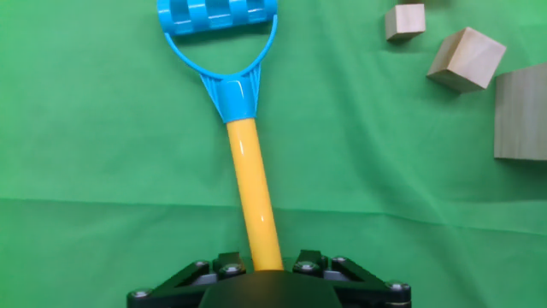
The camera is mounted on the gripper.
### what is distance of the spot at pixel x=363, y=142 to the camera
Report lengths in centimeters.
27.7 cm

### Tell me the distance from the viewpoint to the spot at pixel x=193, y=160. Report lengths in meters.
0.267 m

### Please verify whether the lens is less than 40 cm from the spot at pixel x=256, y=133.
yes

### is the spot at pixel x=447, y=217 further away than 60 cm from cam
no

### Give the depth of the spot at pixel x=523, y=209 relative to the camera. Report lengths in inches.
11.3 in

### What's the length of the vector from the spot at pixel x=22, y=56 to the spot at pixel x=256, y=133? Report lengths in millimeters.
164 mm

